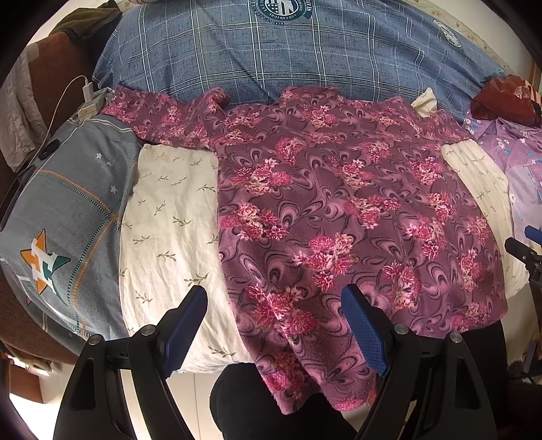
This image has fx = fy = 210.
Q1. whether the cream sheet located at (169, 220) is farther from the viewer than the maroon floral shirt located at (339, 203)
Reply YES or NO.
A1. YES

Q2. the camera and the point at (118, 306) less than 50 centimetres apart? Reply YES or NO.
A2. YES

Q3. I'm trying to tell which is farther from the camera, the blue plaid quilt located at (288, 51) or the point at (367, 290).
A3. The blue plaid quilt located at (288, 51)

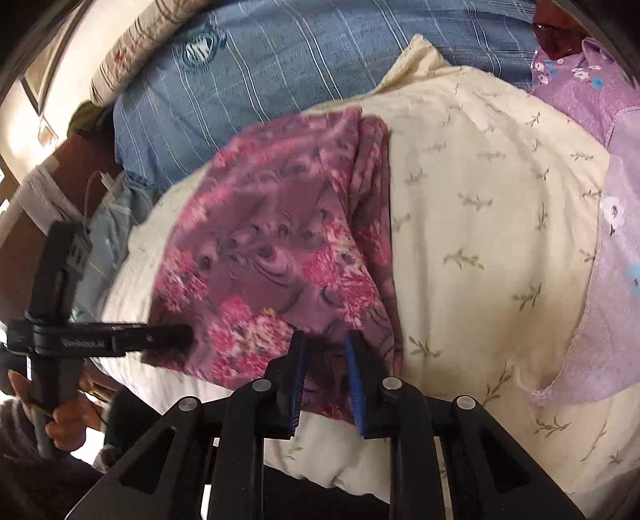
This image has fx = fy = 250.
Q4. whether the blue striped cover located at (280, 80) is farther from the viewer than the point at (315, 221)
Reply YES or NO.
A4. YES

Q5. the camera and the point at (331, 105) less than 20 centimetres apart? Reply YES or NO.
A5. NO

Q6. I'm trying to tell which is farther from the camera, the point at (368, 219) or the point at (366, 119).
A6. The point at (366, 119)

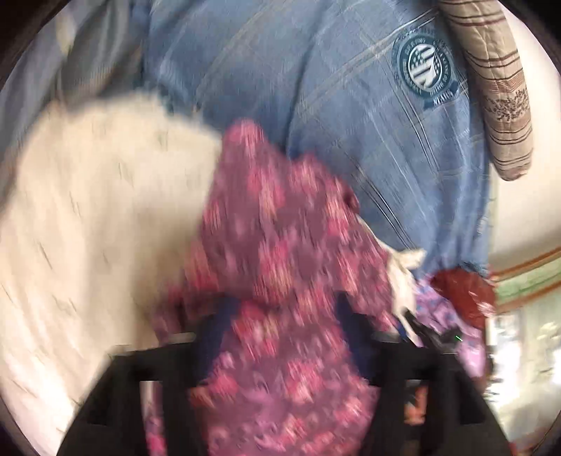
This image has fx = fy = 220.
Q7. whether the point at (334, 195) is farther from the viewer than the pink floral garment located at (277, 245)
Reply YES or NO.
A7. YES

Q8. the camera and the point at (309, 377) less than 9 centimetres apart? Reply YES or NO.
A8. NO

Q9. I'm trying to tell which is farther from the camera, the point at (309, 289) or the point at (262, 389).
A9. The point at (309, 289)

